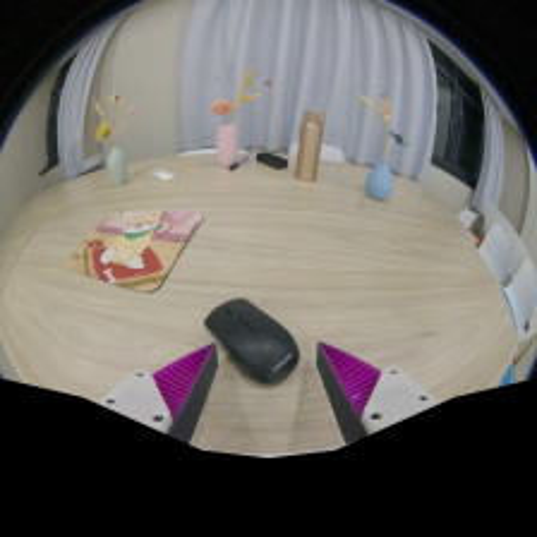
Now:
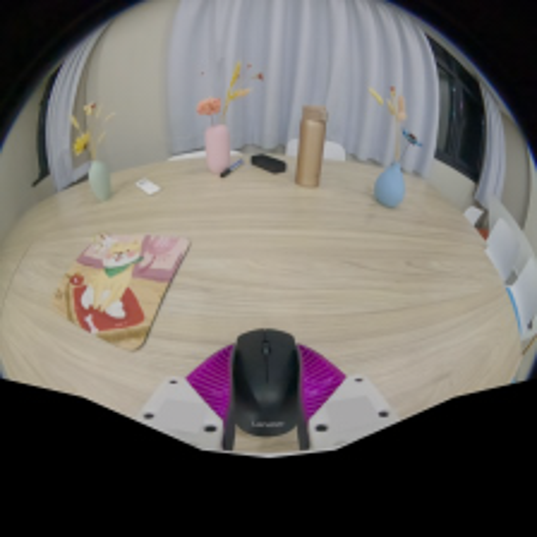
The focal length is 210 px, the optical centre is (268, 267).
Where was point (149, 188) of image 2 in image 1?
[165, 175]
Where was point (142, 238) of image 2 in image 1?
[161, 212]
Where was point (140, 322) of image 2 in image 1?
[158, 271]
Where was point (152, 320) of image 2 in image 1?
[169, 269]
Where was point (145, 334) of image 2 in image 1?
[162, 279]
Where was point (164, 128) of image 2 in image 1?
[174, 126]
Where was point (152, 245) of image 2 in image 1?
[170, 217]
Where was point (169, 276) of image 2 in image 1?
[185, 238]
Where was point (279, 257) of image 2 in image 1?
[279, 229]
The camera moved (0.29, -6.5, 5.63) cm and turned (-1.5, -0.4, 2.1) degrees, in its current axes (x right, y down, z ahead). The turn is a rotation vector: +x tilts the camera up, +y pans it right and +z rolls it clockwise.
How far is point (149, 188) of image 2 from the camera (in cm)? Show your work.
Match in image 1: (165, 175)
Lens distortion: too large to triangulate
Depth ~ 48.3 cm
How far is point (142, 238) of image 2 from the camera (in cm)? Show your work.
Match in image 1: (161, 212)
Lens distortion: too large to triangulate
Depth ~ 33.5 cm
